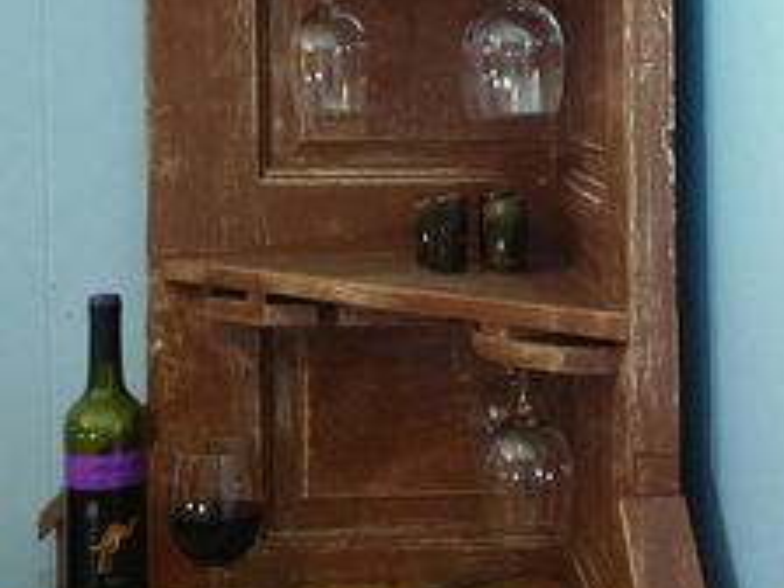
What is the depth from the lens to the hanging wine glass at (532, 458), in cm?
135.4
